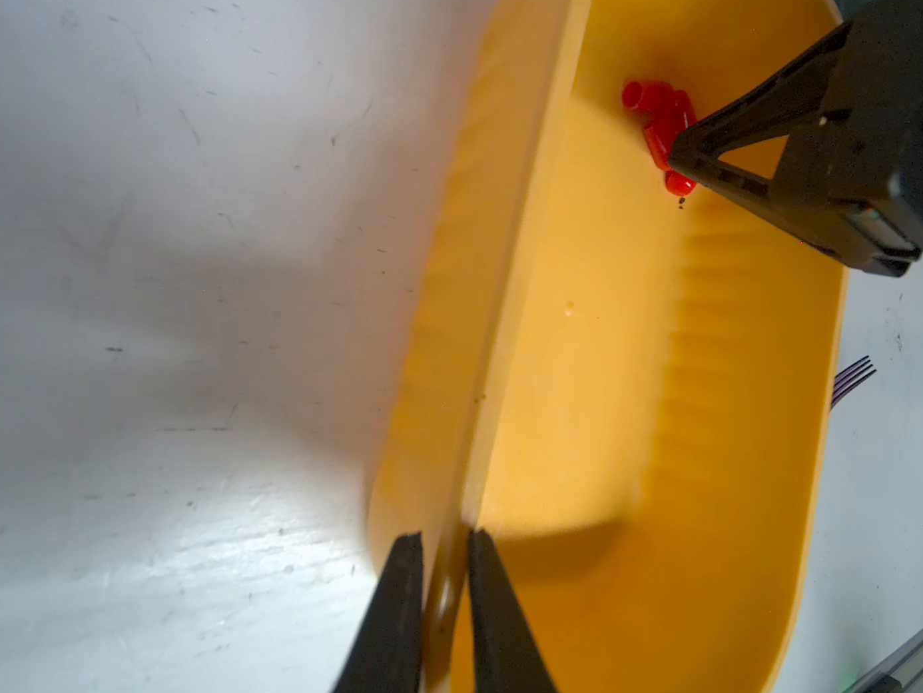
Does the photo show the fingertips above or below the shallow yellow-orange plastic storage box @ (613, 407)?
The fingertips appear below the shallow yellow-orange plastic storage box @ (613, 407) in the photo.
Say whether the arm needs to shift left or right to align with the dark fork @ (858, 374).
Easy: right.
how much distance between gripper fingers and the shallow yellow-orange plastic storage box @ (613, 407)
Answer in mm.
The fingertips are 121mm from the shallow yellow-orange plastic storage box @ (613, 407).
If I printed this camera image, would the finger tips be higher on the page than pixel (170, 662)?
Yes.
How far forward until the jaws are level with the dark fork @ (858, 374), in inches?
8.6in ahead.
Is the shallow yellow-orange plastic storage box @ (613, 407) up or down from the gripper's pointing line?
To aim directly at the shallow yellow-orange plastic storage box @ (613, 407), the end effector must shift, in its own frame, down.
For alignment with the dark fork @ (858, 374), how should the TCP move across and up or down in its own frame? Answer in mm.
To line the gripper up with the dark fork @ (858, 374) in its own frame, it should move 317mm right and 115mm down.
